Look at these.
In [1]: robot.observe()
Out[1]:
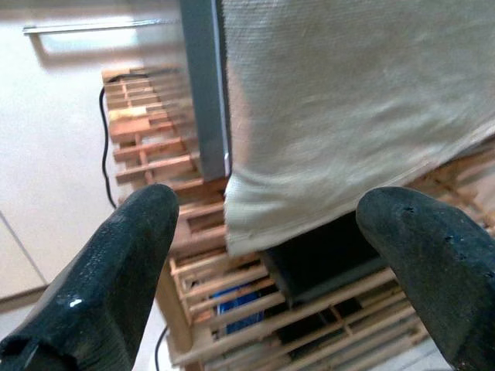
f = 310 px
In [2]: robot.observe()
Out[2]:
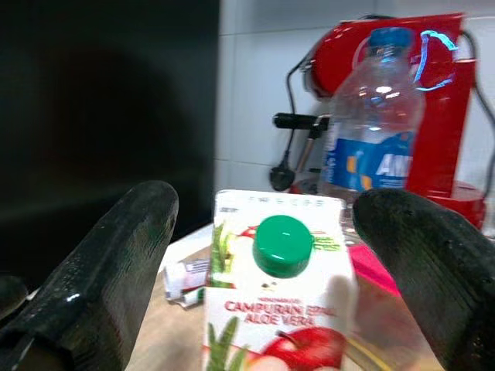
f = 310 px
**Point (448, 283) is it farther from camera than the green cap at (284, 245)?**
No.

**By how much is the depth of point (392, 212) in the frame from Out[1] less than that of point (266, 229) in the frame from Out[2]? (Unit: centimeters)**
6.0 centimetres.

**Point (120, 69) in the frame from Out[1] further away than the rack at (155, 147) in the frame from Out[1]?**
Yes.

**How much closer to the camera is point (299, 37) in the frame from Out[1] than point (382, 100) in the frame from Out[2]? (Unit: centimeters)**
7.8 centimetres.

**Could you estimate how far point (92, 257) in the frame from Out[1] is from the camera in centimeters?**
6.1 centimetres.

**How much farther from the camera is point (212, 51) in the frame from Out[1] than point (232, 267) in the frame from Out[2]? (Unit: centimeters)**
7.2 centimetres.

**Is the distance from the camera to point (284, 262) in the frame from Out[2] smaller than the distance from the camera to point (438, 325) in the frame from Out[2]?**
No.

